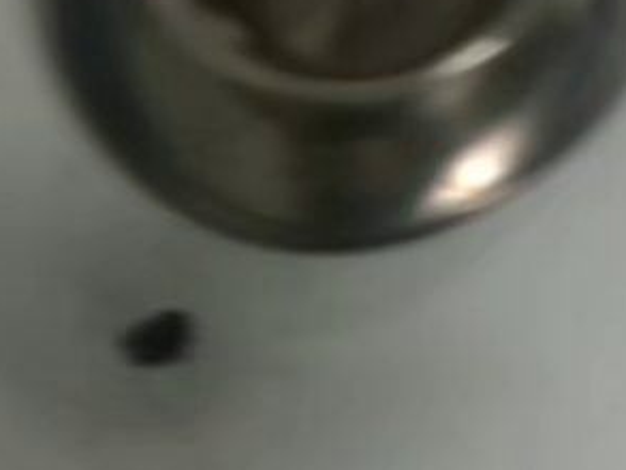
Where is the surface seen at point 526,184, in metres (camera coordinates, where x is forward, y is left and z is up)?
(0.206, -0.033, 0.008)

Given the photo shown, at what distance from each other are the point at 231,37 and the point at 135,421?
0.064 m

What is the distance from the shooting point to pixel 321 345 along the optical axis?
0.208 meters

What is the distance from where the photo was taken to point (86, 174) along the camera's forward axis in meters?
0.212

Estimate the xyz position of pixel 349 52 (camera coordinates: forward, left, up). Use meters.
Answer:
(0.199, -0.005, 0.027)

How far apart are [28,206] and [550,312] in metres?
0.086

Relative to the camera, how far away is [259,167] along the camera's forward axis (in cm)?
20.2

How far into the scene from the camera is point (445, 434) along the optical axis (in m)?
0.206

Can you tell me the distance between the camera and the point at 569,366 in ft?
0.672

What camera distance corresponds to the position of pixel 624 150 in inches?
8.14

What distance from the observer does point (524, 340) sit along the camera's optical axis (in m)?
0.206

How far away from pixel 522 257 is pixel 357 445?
0.039m

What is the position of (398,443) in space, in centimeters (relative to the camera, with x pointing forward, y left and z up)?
(20.6, -1.4, -3.3)

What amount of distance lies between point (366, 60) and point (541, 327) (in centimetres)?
5.0

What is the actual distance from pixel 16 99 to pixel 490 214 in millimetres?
80

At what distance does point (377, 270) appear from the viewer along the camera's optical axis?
20.9cm

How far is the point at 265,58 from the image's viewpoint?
0.646 ft

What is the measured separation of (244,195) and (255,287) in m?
0.016
